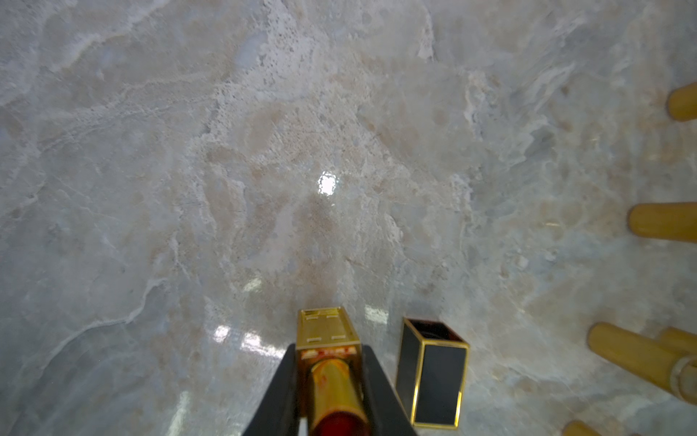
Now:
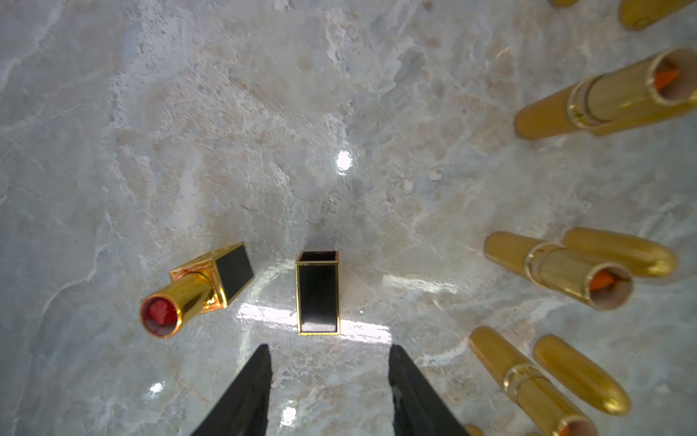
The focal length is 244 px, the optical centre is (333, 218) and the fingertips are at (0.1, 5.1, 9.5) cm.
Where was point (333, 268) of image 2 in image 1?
[464, 351]
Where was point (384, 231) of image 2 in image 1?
[493, 307]
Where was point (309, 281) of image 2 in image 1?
[434, 363]
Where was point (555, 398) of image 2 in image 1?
out of view
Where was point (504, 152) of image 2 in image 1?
[615, 243]
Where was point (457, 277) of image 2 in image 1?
[558, 365]
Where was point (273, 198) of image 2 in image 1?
[381, 254]
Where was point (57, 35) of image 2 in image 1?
[160, 21]
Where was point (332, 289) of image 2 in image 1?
[458, 376]
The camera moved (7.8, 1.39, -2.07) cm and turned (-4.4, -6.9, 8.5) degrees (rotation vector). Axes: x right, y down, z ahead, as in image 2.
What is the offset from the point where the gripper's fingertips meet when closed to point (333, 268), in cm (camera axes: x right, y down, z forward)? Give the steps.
Match in image 1: (464, 351)
Lens distortion: small
With the camera's turn undone = (464, 351) rotated by (4.4, 6.9, -8.5) degrees = (517, 314)
Disparity in x = 517 - 333 = 184 px
Pixels from centre = 517 - 333 = 184 px
Depth = (focal length * move right - pixels from centre * move ahead) / disparity = (244 * 7.8 - 184 * (-2.07)) / 184 = (1903.2 - (-380.88)) / 184 = 2284.08 / 184 = 12.4 cm
Right of the camera = (x - centre x) * depth / focal length = (333 - 333) * 12.4 / 244 = 0.0 cm
Down from the camera = (y - centre y) * depth / focal length = (268 - 218) * 12.4 / 244 = 2.5 cm
Offset = (right, down, depth) - fingertips = (0.0, 2.5, 12.4) - (0.1, 5.1, 9.5) = (-0.1, -2.6, 2.9) cm
If I closed now, would that point be between the fingertips? no
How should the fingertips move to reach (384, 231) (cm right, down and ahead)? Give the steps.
Match in image 1: (493, 307)
Lens distortion: small
With the camera's turn undone = (493, 307) rotated by (4.4, 6.9, -8.5) degrees = (546, 265)
Disparity in x = 546 - 384 = 162 px
Pixels from centre = 546 - 333 = 213 px
Depth = (focal length * move right - pixels from centre * move ahead) / disparity = (244 * 7.8 - 213 * (-2.07)) / 162 = (1903.2 - (-440.91)) / 162 = 2344.11 / 162 = 14.5 cm
Right of the camera = (x - centre x) * depth / focal length = (384 - 333) * 14.5 / 244 = 3.0 cm
Down from the camera = (y - centre y) * depth / focal length = (231 - 218) * 14.5 / 244 = 0.8 cm
Offset = (right, down, depth) - fingertips = (3.0, 0.8, 14.5) - (0.1, 5.1, 9.5) = (2.9, -4.3, 5.0) cm
If I closed now, would that point be between the fingertips? no
